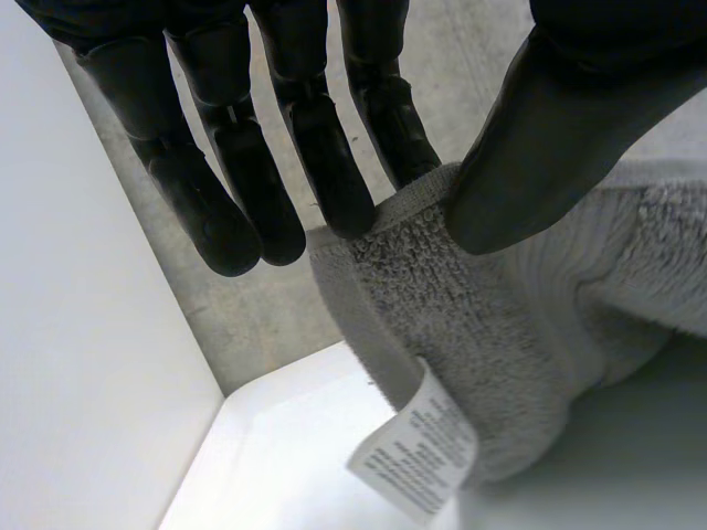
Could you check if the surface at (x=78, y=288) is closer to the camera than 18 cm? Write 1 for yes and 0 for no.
0
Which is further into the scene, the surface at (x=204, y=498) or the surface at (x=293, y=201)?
The surface at (x=293, y=201).
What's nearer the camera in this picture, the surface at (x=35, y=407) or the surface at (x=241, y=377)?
The surface at (x=35, y=407).
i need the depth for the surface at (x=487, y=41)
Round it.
66 cm.
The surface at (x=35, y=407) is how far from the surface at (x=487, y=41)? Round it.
72 cm.
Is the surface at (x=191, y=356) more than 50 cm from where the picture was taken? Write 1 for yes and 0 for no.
1
